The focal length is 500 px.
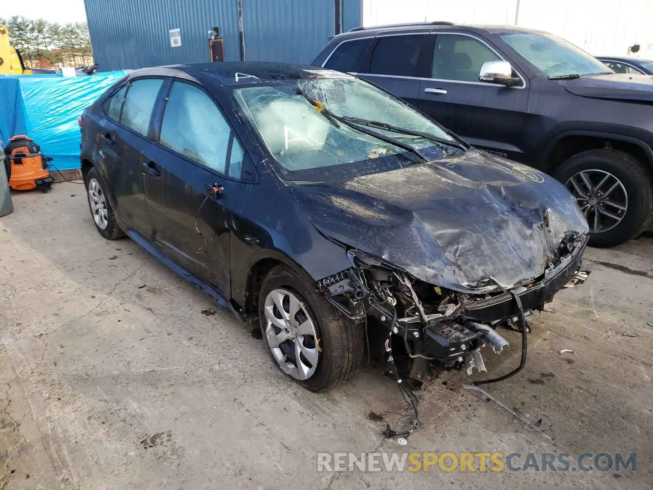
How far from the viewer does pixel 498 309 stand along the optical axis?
2492mm

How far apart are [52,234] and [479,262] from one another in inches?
191

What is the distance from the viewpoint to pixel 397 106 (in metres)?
4.01

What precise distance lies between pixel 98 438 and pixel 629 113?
481 cm

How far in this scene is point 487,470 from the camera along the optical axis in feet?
7.88

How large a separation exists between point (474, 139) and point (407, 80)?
114 centimetres

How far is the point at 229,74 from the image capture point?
3570 millimetres

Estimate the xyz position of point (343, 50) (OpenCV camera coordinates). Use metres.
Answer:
(0.22, -2.50, 6.51)

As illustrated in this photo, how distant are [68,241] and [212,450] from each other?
3.69 meters

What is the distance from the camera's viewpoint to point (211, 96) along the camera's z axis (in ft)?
11.0

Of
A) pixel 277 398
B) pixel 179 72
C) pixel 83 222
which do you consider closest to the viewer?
pixel 277 398

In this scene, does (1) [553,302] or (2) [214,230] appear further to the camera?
(1) [553,302]

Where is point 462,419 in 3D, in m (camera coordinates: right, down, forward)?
(0.73, 0.93, 2.71)

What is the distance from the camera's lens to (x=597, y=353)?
3.28 meters

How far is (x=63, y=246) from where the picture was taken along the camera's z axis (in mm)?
5180

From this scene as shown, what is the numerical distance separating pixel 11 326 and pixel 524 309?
3.49 m

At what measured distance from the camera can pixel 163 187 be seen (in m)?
3.65

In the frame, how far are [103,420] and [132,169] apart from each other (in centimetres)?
212

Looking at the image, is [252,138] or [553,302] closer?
[252,138]

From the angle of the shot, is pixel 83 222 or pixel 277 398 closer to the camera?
pixel 277 398

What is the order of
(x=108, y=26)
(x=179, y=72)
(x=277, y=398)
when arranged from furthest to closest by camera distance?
(x=108, y=26), (x=179, y=72), (x=277, y=398)

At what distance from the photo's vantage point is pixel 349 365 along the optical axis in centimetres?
269

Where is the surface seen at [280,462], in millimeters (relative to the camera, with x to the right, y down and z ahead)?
(-224, 1055, 2445)
